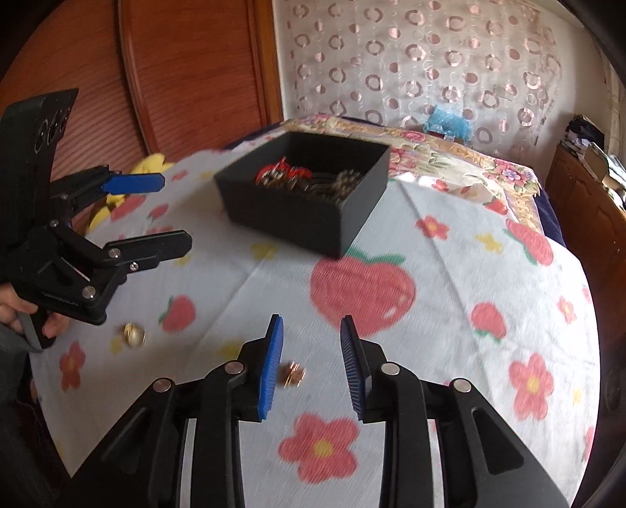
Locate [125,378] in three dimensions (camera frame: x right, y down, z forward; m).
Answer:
(-0.145, 0.089, 0.129)

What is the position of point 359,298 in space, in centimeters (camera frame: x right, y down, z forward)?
(3.4, 2.5, 17.0)

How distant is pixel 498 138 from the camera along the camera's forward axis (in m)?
1.26

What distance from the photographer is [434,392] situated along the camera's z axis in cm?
6.9

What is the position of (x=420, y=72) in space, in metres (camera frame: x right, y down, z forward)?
(0.833, -1.465, 1.264)

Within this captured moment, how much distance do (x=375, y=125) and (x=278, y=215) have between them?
1.33 meters

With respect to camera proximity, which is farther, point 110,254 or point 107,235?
point 107,235

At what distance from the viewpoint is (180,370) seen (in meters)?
0.14

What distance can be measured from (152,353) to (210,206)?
0.18 metres

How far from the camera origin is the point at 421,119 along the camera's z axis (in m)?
1.56

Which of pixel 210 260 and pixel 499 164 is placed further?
pixel 499 164

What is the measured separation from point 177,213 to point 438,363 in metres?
0.31

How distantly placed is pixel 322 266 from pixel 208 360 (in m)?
0.11

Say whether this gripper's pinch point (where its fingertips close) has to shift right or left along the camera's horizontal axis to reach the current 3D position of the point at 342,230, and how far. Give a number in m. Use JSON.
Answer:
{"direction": "right", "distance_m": 0.020}

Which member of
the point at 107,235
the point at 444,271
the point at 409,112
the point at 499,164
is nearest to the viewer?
the point at 444,271

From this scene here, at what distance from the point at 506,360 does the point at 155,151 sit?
3.542 ft

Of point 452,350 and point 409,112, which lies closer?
point 452,350

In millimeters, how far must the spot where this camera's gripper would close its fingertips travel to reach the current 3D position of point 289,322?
36

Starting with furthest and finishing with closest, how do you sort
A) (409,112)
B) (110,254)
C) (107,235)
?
(409,112)
(107,235)
(110,254)

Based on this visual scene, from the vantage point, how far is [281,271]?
192 mm

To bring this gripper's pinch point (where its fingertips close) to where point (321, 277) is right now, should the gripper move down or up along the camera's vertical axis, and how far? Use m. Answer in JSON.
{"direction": "up", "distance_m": 0.025}

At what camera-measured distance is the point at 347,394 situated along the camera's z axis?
0.13m

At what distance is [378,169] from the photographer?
0.19m

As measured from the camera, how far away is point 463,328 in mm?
143

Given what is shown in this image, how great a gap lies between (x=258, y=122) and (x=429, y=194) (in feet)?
4.05

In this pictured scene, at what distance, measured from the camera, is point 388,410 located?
0.07m

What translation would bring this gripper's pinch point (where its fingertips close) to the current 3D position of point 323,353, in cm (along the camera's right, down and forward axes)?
(0.6, 2.0, 1.6)
